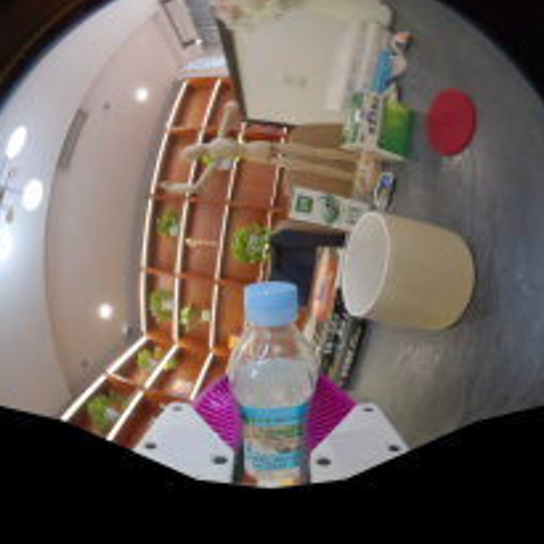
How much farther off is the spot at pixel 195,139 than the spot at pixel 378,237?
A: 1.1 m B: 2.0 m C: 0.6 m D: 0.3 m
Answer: B
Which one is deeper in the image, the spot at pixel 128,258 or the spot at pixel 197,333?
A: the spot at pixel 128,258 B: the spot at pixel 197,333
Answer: B
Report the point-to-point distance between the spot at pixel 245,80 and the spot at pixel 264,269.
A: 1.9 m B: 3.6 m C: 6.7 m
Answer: A
